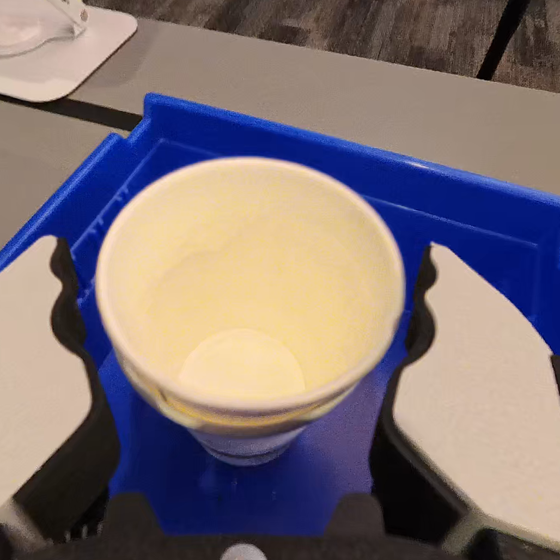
### What depth would a depth sensor at the camera report for point (205, 59) (mm)? Tell me briefly.
Point (205, 59) has a depth from the camera of 425 mm.

### Which sits closer to the camera, point (555, 1) or point (279, 146), in this frame? Use a full sentence.
From the camera's viewpoint, the closer of point (555, 1) and point (279, 146) is point (279, 146).

### Which of point (221, 501) and point (456, 115) is at the greater distance from the camera? Use a full sentence.
Between point (221, 501) and point (456, 115), the greater distance from the camera belongs to point (456, 115).

### From the camera, how far is point (11, 114) (mm)? Tell me briefly.
Measured from the camera, point (11, 114) is 366 mm away.

### How long would a straight line from point (11, 114) to point (456, 115) be (mm)? Use a full sentence.
A string stretched from point (11, 114) to point (456, 115) would measure 391 mm.

### Estimate the distance between the camera and point (543, 441). [mm] Tell me briefly.
Point (543, 441) sits 72 mm from the camera.

### Please give distance of point (221, 501) from point (205, 59). [mm] Tell me briefly.
Straight-line distance, point (221, 501) to point (205, 59): 392 mm.

